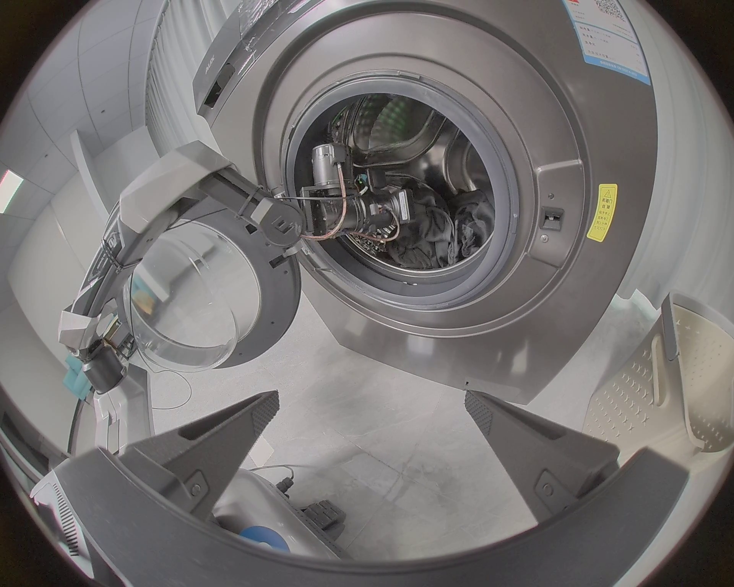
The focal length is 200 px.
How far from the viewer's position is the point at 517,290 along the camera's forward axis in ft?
0.678

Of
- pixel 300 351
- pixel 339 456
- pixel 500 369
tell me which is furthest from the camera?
pixel 300 351

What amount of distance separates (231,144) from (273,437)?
2.513 feet

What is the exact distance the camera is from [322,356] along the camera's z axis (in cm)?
70.1

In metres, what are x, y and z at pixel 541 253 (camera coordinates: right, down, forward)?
(0.179, -0.041, 0.161)

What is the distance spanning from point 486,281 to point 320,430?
0.570m

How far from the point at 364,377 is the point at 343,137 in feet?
2.296

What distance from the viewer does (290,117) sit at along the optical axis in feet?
0.631

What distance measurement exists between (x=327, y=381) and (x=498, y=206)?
64.6 centimetres

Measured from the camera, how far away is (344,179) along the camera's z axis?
0.234 metres

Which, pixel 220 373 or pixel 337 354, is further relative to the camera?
pixel 220 373

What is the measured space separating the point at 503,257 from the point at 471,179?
0.940ft

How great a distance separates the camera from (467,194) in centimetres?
38.6

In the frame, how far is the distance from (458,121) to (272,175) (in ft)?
0.937

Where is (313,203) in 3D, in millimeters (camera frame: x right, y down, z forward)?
(-68, -114, 236)

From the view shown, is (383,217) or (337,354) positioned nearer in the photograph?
(383,217)

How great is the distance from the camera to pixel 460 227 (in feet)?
1.229

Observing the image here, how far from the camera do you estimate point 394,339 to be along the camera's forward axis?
1.453ft

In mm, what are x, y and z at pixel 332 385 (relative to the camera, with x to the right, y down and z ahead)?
(-111, 298, 603)

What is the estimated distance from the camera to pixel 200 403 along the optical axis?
683 millimetres

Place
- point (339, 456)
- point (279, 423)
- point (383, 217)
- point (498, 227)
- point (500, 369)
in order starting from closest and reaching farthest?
point (498, 227), point (383, 217), point (500, 369), point (339, 456), point (279, 423)

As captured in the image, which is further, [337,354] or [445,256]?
[337,354]

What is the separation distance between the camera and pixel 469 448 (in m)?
0.356
